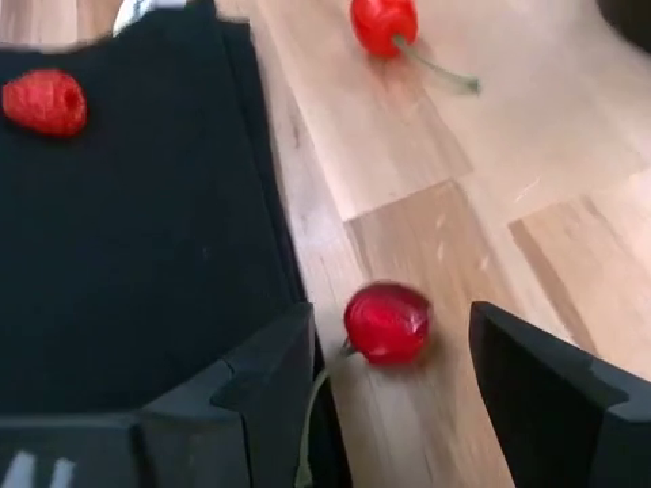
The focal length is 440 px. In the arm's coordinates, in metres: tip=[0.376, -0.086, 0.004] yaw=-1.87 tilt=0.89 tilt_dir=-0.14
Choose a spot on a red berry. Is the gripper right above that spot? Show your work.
Red berry: at (44, 96)
Where the gripper would land: (398, 320)
Offset right in the picture ≈ -0.127 m
Offset up in the picture ≈ 0.090 m
Picture right, in the arm's axes = (cos(yaw), sin(yaw)) = (cos(-1.87), sin(-1.87)) = (-0.295, -0.956)
Picture up, in the arm's axes = (-sin(yaw), cos(yaw)) = (0.956, -0.295)
Move = offset right × picture right + offset up × picture up = -0.127 × (-0.295, -0.956) + 0.090 × (0.956, -0.295) = (0.124, 0.095) m
New position = tip + move = (0.376, -0.086) + (0.124, 0.095) = (0.500, 0.009) m
Length of the move = √(0.124² + 0.095²) = 0.156 m
Lined up (within 0.02 m)? 0.156 ≥ 0.02, so no
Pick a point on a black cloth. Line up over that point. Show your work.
Black cloth: at (105, 262)
Where the gripper would land: (398, 320)
Offset right in the picture ≈ -0.089 m
Offset up in the picture ≈ 0.023 m
Picture right, in the arm's axes = (cos(yaw), sin(yaw)) = (cos(-1.87), sin(-1.87)) = (-0.295, -0.956)
Picture up, in the arm's axes = (-sin(yaw), cos(yaw)) = (0.956, -0.295)
Move = offset right × picture right + offset up × picture up = -0.089 × (-0.295, -0.956) + 0.023 × (0.956, -0.295) = (0.048, 0.078) m
New position = tip + move = (0.376, -0.086) + (0.048, 0.078) = (0.424, -0.008) m
Length of the move = √(0.048² + 0.078²) = 0.092 m
Lined up before moving (within 0.02 m)? 0.092 ≥ 0.02, so no
